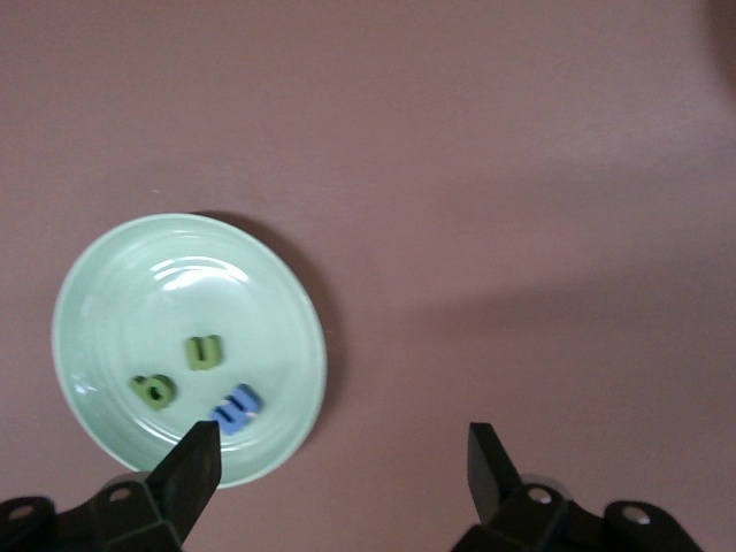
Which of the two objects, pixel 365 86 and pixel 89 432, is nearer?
pixel 365 86

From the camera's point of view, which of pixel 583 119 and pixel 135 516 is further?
pixel 583 119

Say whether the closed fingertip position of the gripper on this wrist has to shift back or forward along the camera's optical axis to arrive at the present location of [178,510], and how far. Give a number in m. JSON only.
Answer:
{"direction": "back", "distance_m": 0.044}

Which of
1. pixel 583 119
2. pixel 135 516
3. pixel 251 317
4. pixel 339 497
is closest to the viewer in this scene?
pixel 135 516

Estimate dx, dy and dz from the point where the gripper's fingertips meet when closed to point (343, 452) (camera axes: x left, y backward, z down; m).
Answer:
(0.011, -0.170, 0.067)

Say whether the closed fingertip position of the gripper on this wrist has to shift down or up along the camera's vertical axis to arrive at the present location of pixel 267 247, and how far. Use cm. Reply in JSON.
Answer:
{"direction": "up", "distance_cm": 8.4}

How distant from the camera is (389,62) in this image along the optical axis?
0.945ft

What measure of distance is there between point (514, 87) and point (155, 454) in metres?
0.364

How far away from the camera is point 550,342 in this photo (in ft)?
1.001

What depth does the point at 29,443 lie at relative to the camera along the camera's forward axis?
364mm

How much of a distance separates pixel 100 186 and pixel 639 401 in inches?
16.26

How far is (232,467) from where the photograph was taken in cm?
32.5

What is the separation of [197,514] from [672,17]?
0.354 meters

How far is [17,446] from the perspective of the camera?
0.366 meters

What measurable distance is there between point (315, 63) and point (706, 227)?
275 millimetres

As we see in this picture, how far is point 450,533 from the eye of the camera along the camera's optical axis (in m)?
0.336

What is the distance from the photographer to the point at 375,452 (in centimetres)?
33.2

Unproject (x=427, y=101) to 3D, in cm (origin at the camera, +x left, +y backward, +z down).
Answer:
(-3.6, -28.9, -11.7)

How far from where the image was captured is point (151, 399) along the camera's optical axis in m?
0.333

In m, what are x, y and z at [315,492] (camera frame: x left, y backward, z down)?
(0.043, -0.342, 0.164)

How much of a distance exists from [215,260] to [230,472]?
15.5 cm

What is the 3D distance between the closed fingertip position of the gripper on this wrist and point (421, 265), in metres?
0.166

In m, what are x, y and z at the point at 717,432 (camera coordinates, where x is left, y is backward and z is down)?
(-0.237, -0.304, 0.104)

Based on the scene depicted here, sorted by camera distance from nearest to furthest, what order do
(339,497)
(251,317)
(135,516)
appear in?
(135,516) < (251,317) < (339,497)

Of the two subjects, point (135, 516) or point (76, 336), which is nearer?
point (135, 516)

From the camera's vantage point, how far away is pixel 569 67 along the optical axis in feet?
0.909

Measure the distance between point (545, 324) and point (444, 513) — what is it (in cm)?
16.1
